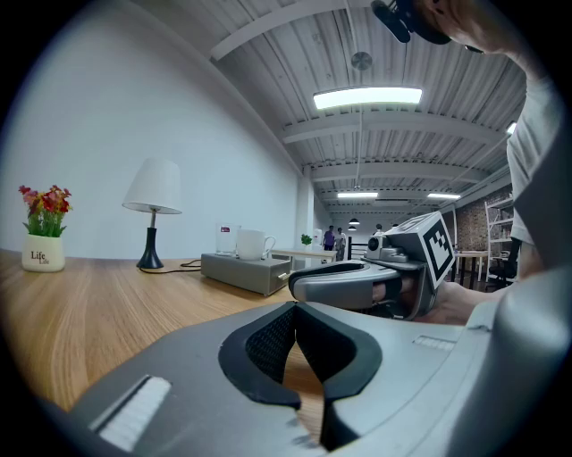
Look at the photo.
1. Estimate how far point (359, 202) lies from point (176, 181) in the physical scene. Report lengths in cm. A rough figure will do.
489
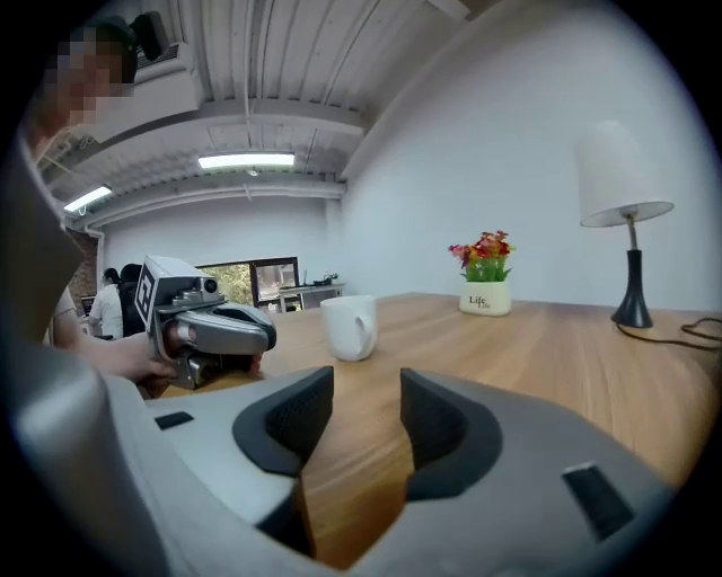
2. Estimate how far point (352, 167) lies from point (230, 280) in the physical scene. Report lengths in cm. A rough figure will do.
302
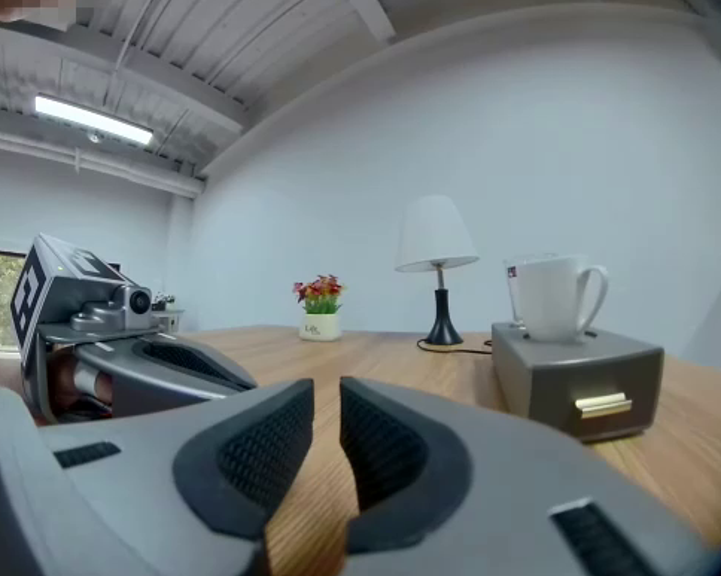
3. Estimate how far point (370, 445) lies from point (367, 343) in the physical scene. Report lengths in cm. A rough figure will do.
53
